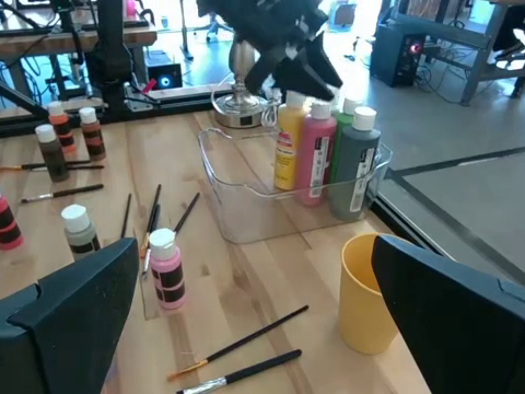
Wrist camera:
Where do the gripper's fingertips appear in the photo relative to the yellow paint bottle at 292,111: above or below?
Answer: below
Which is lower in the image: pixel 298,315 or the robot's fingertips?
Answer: pixel 298,315
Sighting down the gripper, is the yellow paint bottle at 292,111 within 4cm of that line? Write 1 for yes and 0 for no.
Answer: 0
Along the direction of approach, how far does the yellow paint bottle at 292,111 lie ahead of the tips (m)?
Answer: 0.440m
